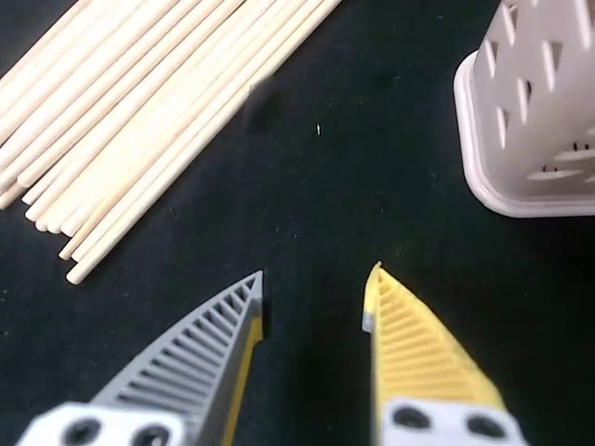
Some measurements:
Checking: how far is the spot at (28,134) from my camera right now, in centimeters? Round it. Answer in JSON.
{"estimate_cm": 18}
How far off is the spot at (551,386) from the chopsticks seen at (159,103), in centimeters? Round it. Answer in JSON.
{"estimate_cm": 18}
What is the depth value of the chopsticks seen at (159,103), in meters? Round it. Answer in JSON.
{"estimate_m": 0.18}
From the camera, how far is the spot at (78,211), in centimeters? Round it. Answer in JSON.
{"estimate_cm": 17}
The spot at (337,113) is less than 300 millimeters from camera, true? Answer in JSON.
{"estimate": true}
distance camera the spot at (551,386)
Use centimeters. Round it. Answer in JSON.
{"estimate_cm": 14}
